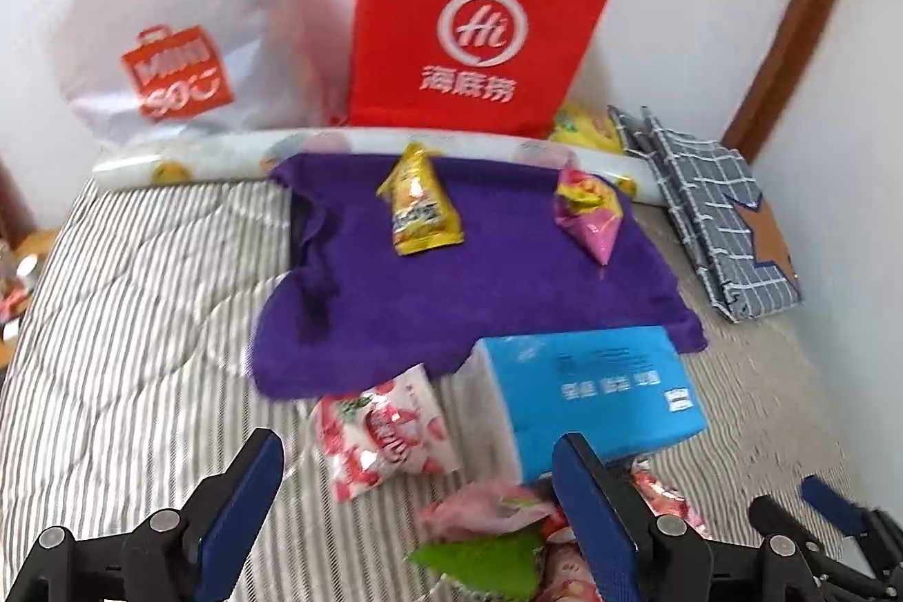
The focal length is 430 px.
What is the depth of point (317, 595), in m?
0.192
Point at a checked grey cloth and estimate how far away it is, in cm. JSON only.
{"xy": [719, 208], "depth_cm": 46.3}
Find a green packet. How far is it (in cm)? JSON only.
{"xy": [478, 560], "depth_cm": 18.6}
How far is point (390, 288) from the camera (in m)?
0.318
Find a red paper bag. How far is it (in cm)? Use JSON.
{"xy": [471, 21], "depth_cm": 32.1}
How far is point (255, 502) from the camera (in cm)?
8.8
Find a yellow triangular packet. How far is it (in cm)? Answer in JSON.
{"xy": [419, 204], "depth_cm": 32.3}
